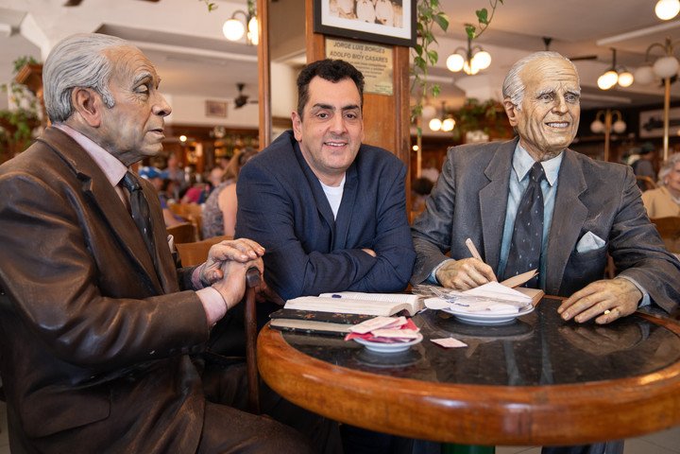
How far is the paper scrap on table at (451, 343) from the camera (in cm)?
123.1
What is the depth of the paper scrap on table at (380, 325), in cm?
120.5
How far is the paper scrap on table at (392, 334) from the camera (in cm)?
115.0
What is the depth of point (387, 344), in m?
1.139
